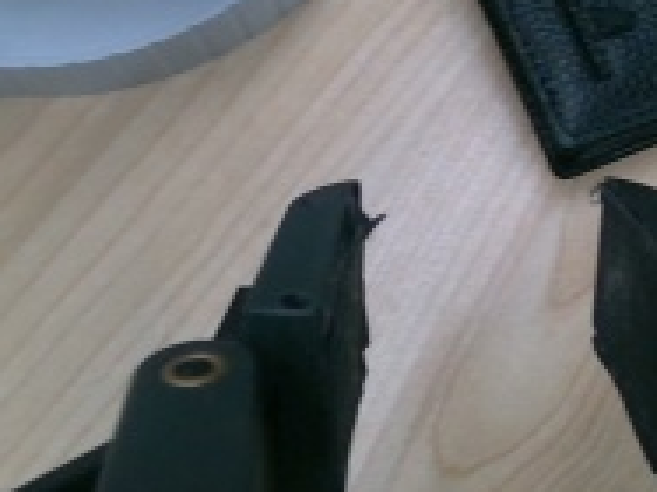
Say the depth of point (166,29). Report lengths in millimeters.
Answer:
184mm
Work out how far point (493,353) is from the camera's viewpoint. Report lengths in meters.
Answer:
0.165m
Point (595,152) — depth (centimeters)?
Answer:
16.3cm
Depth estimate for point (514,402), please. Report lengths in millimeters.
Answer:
162mm
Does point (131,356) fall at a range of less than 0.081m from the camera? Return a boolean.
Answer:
false
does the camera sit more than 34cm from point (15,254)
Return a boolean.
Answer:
false
